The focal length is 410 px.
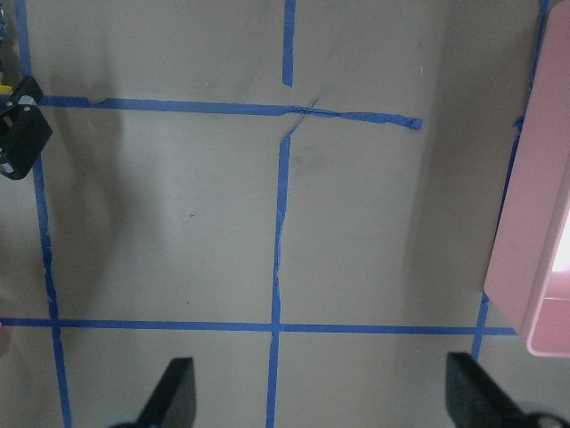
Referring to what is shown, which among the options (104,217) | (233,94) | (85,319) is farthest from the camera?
(85,319)

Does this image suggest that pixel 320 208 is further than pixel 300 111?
Yes

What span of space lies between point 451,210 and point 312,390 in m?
0.259

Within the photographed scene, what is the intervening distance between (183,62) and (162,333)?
0.287m

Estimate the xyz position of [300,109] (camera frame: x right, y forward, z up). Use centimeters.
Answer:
(1.4, 40.2, 10.3)

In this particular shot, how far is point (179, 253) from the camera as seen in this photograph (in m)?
0.436

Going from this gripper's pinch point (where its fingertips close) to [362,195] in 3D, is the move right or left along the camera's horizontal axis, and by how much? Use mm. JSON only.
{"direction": "right", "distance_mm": 67}

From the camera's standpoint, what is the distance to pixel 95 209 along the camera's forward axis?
16.55 inches

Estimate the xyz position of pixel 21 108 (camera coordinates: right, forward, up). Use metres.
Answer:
(-0.212, 0.331, 0.086)

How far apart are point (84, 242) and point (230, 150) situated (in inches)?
7.11

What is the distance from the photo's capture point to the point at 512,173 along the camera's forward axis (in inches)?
16.68

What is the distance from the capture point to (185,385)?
0.134 meters

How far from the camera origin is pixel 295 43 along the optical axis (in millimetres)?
387

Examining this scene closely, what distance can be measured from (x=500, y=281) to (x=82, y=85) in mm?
455

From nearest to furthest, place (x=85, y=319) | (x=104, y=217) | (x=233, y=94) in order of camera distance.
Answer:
(x=233, y=94) < (x=104, y=217) < (x=85, y=319)

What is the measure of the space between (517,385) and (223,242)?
39.1 cm

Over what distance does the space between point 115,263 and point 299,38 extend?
293 mm

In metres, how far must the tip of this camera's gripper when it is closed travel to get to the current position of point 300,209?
0.275

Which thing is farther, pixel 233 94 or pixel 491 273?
pixel 491 273

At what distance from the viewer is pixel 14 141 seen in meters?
0.311

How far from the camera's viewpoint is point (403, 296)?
45.8 cm

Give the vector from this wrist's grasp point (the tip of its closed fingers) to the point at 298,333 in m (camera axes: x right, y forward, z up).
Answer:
(0.002, 0.304, -0.074)

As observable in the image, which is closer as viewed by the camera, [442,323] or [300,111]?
[300,111]

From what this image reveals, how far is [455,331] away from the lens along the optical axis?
0.472 metres

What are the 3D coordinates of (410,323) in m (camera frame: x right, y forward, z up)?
(0.140, 0.467, -0.122)

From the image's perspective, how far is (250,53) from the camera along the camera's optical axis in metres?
0.388

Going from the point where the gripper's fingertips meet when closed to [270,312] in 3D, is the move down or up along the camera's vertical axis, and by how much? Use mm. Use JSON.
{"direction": "down", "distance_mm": 49}
